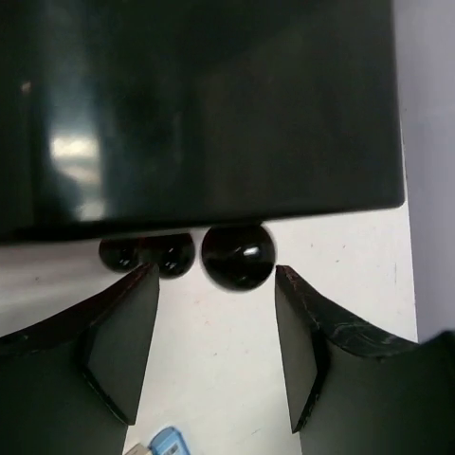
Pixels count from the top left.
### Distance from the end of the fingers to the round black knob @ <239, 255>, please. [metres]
0.014

